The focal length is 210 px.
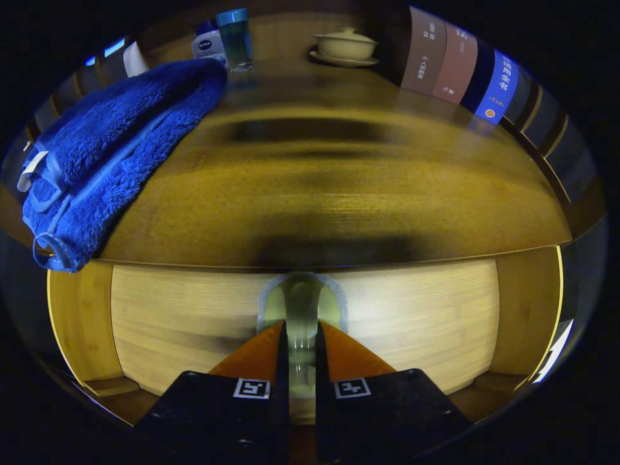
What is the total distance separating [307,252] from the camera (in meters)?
0.073

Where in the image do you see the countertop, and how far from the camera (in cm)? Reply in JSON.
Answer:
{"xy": [337, 194], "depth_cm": 8.2}

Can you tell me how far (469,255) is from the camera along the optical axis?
0.070 meters

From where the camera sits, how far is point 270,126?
0.103 meters

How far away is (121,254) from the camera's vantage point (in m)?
0.070

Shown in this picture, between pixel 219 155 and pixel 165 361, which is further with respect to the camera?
pixel 165 361

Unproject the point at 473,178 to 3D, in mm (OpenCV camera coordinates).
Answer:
(93, -36, 89)

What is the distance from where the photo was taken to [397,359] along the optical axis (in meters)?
0.153

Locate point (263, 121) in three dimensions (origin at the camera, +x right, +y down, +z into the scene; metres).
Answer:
(-0.026, -0.075, 0.106)

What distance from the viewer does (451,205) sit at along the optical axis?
0.081 m

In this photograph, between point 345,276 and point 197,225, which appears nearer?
point 197,225

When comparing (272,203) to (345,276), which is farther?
(345,276)

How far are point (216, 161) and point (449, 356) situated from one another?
0.284 metres

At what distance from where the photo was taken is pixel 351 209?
3.10 inches

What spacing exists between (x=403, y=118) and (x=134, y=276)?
0.311 meters

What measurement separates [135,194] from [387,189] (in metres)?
0.124

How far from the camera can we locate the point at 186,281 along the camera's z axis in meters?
0.181

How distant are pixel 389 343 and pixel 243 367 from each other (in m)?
0.146
